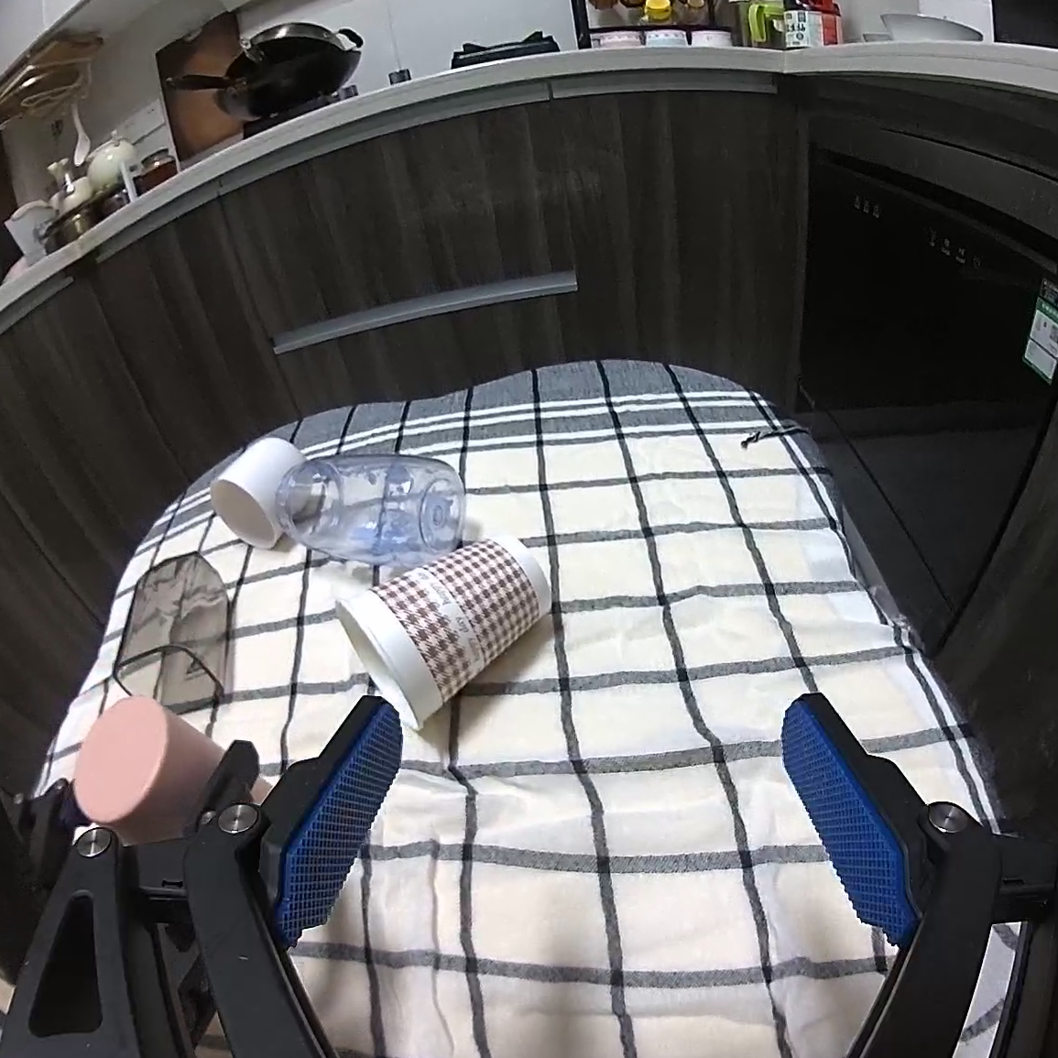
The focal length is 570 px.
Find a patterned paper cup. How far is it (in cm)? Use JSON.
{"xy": [427, 630], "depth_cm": 24.2}
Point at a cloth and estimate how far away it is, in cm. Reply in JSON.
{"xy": [594, 903], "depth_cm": 20.0}
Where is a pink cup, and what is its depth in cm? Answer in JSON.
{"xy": [142, 770], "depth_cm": 14.2}
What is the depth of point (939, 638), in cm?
62.5
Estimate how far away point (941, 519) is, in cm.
59.5
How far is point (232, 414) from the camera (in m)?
1.010
